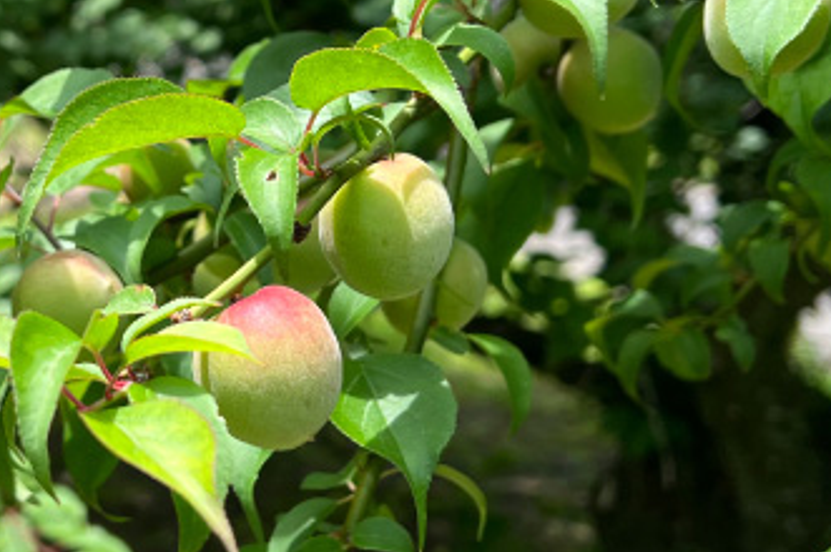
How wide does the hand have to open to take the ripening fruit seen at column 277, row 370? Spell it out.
Thirty-five millimetres.
